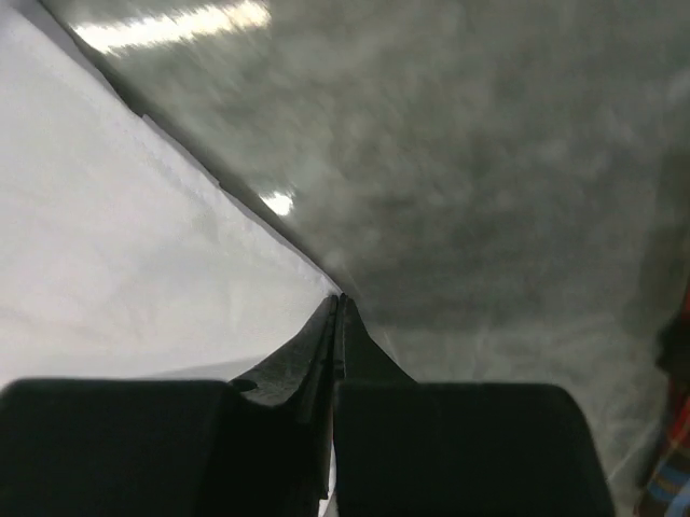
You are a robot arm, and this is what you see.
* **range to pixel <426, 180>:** 13.0 cm
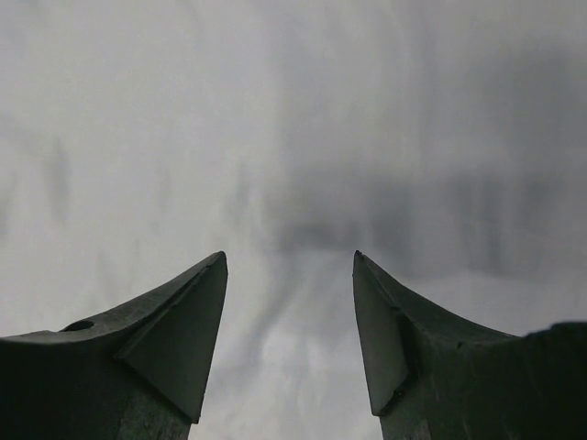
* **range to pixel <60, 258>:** 19.7 cm
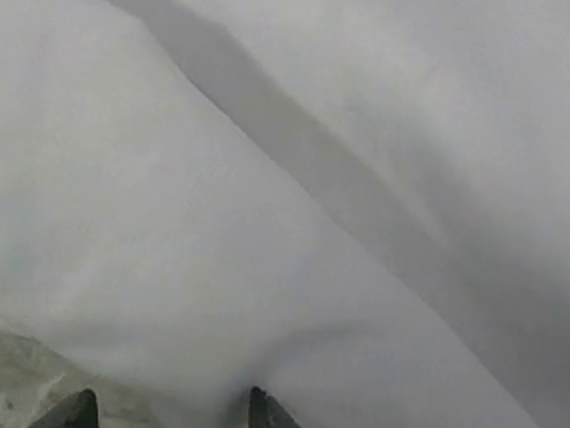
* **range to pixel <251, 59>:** 15.3 cm
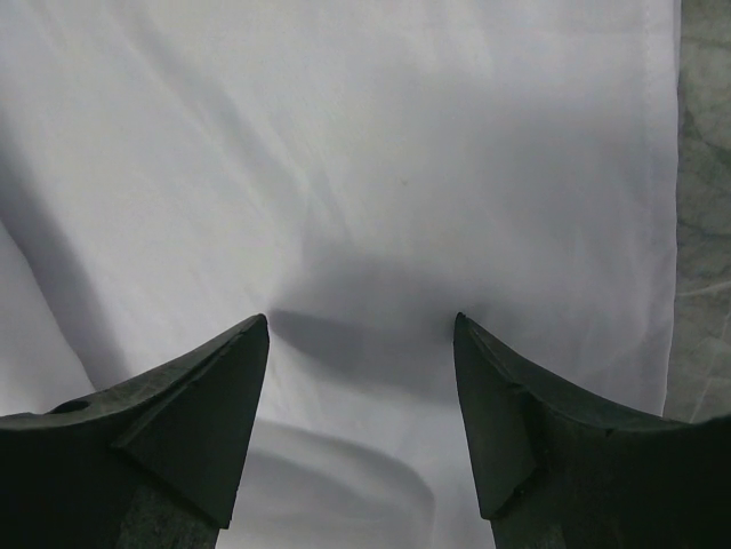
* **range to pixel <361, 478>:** 18.6 cm
